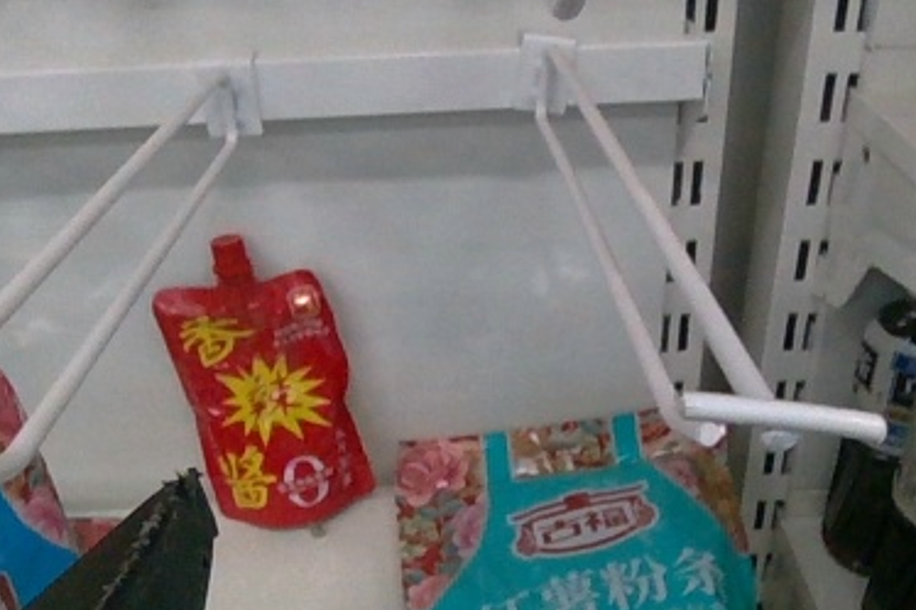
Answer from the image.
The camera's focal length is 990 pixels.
> Someone directly behind the camera, looking where it looks, wants to face the red pouch. Should they turn right or left?
left
> Which way should the gripper drift, right or left, to bump into the red pouch?
left
